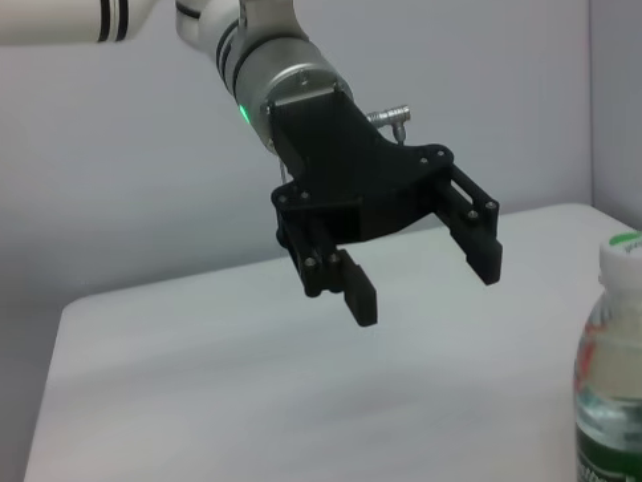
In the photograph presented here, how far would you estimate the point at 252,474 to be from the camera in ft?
1.79

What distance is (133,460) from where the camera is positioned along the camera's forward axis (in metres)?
0.58

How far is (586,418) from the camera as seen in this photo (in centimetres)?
40.6

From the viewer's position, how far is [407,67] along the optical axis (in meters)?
0.88

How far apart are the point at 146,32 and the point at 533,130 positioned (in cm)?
45.1

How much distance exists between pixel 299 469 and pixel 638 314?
0.851 ft

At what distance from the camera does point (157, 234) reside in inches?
35.28

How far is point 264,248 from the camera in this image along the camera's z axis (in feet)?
3.04

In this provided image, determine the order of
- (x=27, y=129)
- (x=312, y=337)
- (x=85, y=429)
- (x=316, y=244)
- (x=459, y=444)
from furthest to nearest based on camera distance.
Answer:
(x=27, y=129), (x=312, y=337), (x=85, y=429), (x=459, y=444), (x=316, y=244)

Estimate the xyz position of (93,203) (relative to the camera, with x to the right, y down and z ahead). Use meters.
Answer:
(-0.245, -0.040, 0.871)

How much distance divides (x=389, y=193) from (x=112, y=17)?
0.724 feet

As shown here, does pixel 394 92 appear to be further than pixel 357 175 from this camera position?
Yes

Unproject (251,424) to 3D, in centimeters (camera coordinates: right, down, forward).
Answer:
(-5.1, 13.5, 60.1)

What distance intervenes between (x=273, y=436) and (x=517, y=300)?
0.27 metres

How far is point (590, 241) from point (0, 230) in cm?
62.1

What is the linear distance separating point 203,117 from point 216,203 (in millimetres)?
99

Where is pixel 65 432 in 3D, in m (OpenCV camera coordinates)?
(-0.194, 0.145, 0.625)

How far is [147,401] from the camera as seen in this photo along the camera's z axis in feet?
2.13

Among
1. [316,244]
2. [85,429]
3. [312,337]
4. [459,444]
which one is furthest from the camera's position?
[312,337]

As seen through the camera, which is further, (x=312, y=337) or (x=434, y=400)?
(x=312, y=337)

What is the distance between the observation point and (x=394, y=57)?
2.877 feet

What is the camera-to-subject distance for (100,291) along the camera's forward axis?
35.40 inches

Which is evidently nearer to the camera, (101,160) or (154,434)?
(154,434)
